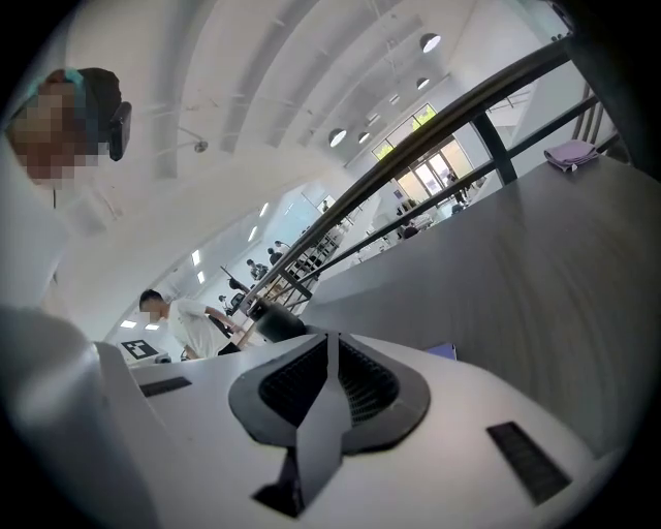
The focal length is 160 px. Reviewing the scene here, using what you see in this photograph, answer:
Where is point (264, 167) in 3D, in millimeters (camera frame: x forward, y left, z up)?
(3425, 1662, 2291)

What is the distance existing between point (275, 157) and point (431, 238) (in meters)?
4.66

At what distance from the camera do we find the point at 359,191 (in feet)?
1.93

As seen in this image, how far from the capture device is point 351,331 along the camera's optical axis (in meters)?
0.40

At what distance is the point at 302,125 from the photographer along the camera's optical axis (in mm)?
3580

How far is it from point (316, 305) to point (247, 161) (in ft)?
13.23

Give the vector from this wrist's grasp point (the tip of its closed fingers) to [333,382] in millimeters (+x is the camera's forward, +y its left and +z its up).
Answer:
(197, -11, -230)

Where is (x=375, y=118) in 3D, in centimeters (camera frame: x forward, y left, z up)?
(438.3, -158.6, 507.3)

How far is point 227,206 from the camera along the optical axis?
262.1cm

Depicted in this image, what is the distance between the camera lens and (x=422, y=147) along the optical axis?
40.2 centimetres

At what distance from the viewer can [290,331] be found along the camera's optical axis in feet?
1.76

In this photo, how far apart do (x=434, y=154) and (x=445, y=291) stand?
23.197 ft

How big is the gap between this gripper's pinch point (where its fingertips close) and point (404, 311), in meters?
0.28

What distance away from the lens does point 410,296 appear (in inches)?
13.36

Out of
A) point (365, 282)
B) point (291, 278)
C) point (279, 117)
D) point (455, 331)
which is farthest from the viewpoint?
point (279, 117)

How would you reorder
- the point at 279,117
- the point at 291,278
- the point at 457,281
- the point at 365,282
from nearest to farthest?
the point at 457,281, the point at 365,282, the point at 291,278, the point at 279,117

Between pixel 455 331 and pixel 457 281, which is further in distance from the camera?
pixel 457 281

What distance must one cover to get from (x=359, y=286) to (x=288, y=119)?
4.62m

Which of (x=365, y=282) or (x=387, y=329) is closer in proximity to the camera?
(x=387, y=329)

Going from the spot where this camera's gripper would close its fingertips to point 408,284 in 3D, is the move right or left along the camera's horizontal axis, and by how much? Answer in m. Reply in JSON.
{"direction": "right", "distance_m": 0.203}

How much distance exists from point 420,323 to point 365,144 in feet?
23.31

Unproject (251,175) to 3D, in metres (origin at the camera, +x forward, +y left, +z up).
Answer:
(3.128, 1.840, 1.942)

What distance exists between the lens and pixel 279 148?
388.8 cm

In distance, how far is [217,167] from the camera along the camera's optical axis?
261.3 cm

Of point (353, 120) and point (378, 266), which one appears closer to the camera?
point (378, 266)

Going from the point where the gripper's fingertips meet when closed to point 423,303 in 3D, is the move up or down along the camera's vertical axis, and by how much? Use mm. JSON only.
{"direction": "down", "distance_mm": 39}

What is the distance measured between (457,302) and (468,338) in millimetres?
75
